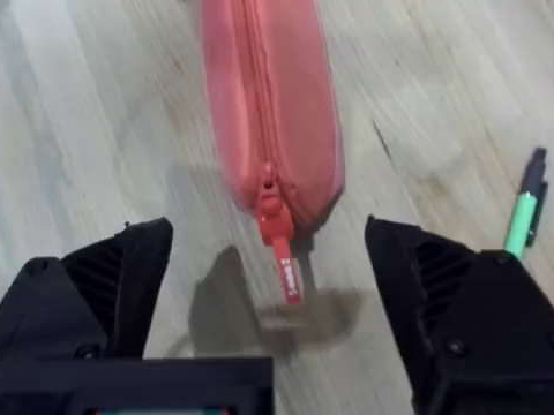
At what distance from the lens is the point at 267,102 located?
0.727 ft

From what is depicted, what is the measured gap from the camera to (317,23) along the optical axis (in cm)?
28.6

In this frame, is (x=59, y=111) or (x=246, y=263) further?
(x=59, y=111)

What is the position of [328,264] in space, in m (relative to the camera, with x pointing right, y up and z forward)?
(0.035, -0.039, 0.292)

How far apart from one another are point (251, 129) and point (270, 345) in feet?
0.50

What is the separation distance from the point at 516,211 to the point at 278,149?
16.6 cm

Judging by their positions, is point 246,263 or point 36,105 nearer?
point 246,263

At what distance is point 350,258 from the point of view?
0.953ft

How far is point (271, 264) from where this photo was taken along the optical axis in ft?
0.97

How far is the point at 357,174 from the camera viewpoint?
11.72 inches

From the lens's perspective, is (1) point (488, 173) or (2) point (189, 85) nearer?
(1) point (488, 173)

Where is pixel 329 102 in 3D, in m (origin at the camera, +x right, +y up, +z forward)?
(0.034, 0.068, 0.272)

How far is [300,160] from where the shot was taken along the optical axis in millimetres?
230

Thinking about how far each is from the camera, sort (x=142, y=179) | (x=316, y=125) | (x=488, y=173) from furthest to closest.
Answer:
(x=142, y=179) → (x=488, y=173) → (x=316, y=125)

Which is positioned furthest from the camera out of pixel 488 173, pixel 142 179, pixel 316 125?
pixel 142 179

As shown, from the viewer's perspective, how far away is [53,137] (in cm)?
33.3

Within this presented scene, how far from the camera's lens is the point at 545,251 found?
275mm

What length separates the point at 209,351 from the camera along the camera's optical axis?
0.966ft

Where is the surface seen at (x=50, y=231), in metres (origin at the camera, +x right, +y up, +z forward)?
(-0.175, -0.018, 0.323)

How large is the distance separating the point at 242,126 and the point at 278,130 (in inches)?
0.78

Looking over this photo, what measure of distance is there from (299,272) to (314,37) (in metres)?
0.16

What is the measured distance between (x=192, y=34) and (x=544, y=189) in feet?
0.90

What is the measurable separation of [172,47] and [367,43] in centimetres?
15.0
